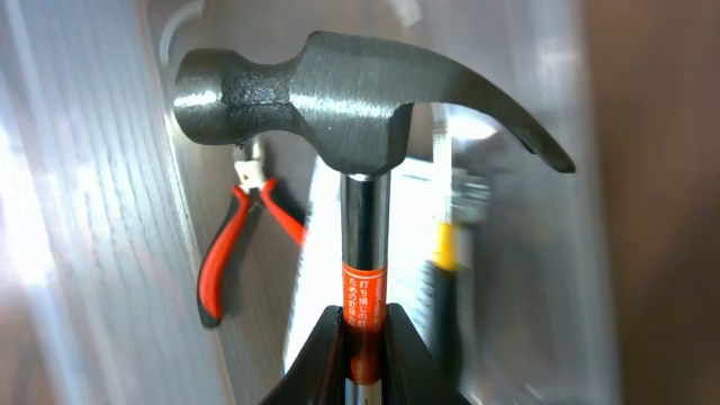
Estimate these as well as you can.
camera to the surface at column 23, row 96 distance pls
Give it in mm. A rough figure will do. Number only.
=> 200
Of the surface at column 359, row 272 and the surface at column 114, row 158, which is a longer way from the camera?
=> surface at column 114, row 158
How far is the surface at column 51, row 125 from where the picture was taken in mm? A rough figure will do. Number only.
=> 203
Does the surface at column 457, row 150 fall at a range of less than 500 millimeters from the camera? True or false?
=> True.
